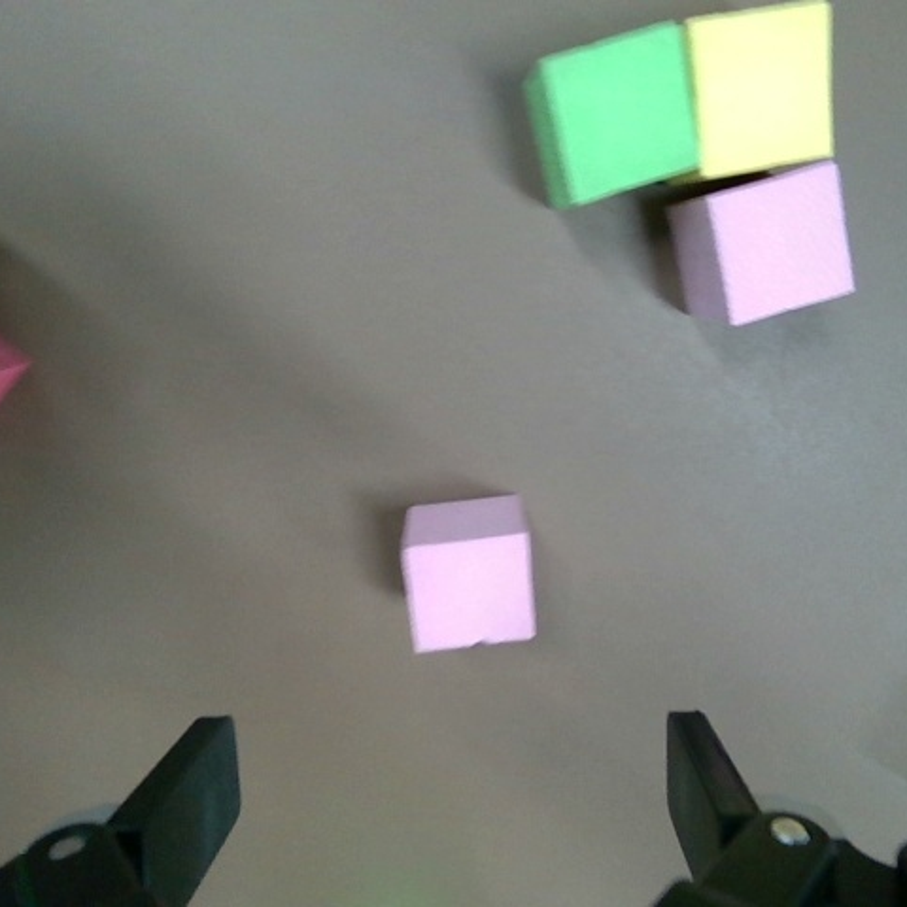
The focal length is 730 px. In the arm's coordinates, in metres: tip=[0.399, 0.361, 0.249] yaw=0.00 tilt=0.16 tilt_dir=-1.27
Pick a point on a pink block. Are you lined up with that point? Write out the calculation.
Pink block: at (764, 246)
Spot straight below the gripper: (454, 442)
Gap right in the image: about 0.143 m
Gap up in the image: about 0.102 m
Image right, in the arm's axes = (cos(yaw), sin(yaw)) = (cos(0.00), sin(0.00)) = (1.000, 0.000)
Image up, in the arm's axes = (-sin(yaw), cos(yaw)) = (0.000, 1.000)
Move = gap right * image right + gap up * image up = 0.143 * (1.000, 0.000) + 0.102 * (0.000, 1.000) = (0.143, 0.102) m
Target = tip + move = (0.399, 0.361) + (0.143, 0.102) = (0.542, 0.463) m
Distance to move = sqrt(0.143^2 + 0.102^2) = 0.176 m
Lined up (within 0.02 m)? 0.176 >= 0.02, so no
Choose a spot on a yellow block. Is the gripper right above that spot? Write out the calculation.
Yellow block: at (764, 61)
Spot straight below the gripper: (454, 442)
Gap right in the image: about 0.138 m
Gap up in the image: about 0.179 m
Image right, in the arm's axes = (cos(yaw), sin(yaw)) = (cos(0.00), sin(0.00)) = (1.000, 0.000)
Image up, in the arm's axes = (-sin(yaw), cos(yaw)) = (0.000, 1.000)
Move = gap right * image right + gap up * image up = 0.138 * (1.000, 0.000) + 0.179 * (0.000, 1.000) = (0.138, 0.179) m
Target = tip + move = (0.399, 0.361) + (0.138, 0.179) = (0.537, 0.540) m
Distance to move = sqrt(0.138^2 + 0.179^2) = 0.226 m
Lined up (within 0.02 m)? 0.226 >= 0.02, so no
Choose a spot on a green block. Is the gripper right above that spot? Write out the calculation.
Green block: at (613, 102)
Spot straight below the gripper: (454, 442)
Gap right in the image: about 0.072 m
Gap up in the image: about 0.162 m
Image right, in the arm's axes = (cos(yaw), sin(yaw)) = (cos(0.00), sin(0.00)) = (1.000, 0.000)
Image up, in the arm's axes = (-sin(yaw), cos(yaw)) = (0.000, 1.000)
Move = gap right * image right + gap up * image up = 0.072 * (1.000, 0.000) + 0.162 * (0.000, 1.000) = (0.072, 0.162) m
Target = tip + move = (0.399, 0.361) + (0.072, 0.162) = (0.471, 0.523) m
Distance to move = sqrt(0.072^2 + 0.162^2) = 0.177 m
Lined up (within 0.02 m)? 0.177 >= 0.02, so no
